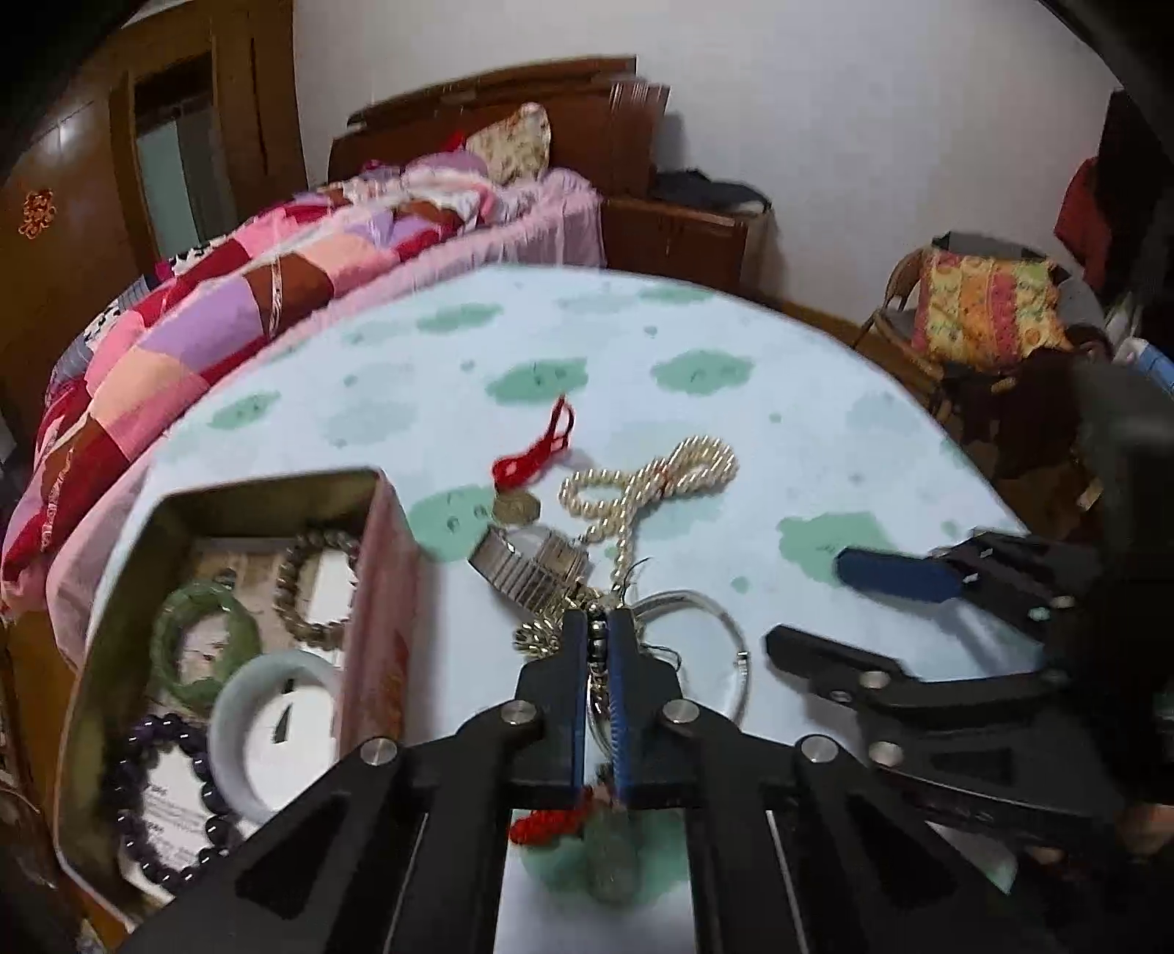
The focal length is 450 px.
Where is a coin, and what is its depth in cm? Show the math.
Position in the image: (515, 508)
Opposite edges: (492, 507), (540, 507)
Apparent size = 540 - 492 = 48 px
Actual size: about 2.3 cm
Depth = focal length * actual size / apparent size = 450 * 2.3 / 48 = 21.6 cm
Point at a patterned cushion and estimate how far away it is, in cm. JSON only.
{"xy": [515, 147], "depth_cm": 126.4}
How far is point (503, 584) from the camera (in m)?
0.158
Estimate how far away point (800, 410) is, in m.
0.255
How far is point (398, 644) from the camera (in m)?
0.150
